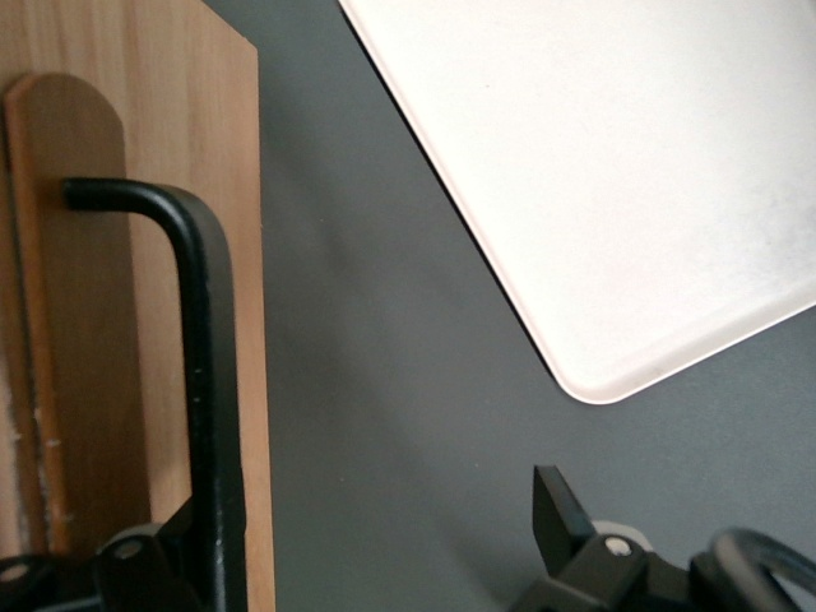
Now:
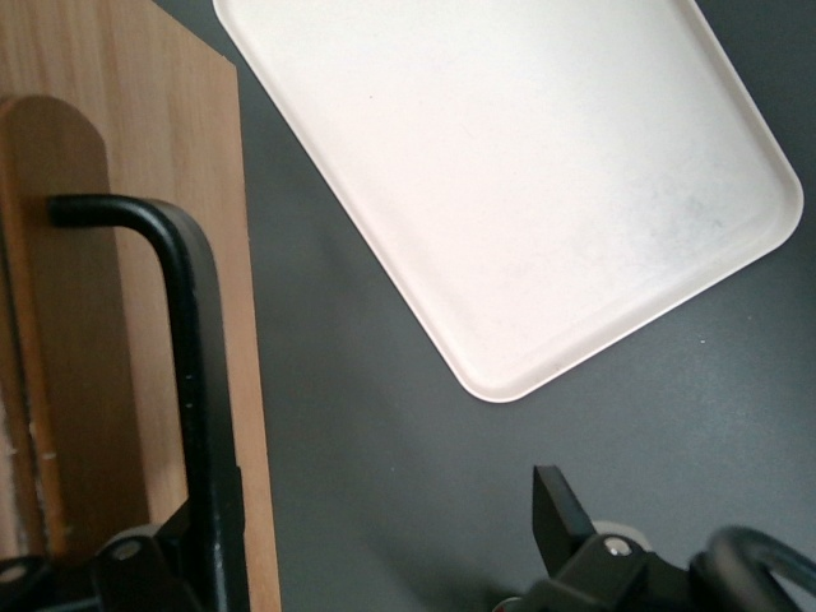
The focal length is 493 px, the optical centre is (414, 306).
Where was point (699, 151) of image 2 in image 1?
out of view
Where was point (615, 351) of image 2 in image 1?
[717, 359]
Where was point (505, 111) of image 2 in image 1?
[627, 109]
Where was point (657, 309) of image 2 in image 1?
[765, 318]
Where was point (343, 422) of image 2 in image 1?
[431, 416]
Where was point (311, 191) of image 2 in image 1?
[418, 179]
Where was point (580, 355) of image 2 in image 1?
[682, 361]
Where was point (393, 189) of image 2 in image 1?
[504, 182]
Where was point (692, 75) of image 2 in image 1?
out of view
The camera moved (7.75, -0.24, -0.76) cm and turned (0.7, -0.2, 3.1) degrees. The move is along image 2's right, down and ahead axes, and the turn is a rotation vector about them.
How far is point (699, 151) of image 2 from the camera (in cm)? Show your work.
Same point in image 1: out of view, so can't triangulate
Depth by eye ~ 33.9 cm
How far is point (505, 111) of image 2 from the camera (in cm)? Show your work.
Same point in image 1: (627, 109)
Lens distortion: small
Corrected for the turn = (627, 109) rotated by (-0.7, 0.2, -3.1) degrees = (617, 104)
Shift in x = 617 - 505 = 112 px
Pixels from centre = 617 - 414 = 203 px
Depth = (focal length * move right - pixels from centre * move ahead) / shift = (493 * 7.75 - 203 * (-0.76)) / 112 = (3820.75 - (-154.28)) / 112 = 3975.03 / 112 = 35.5 cm
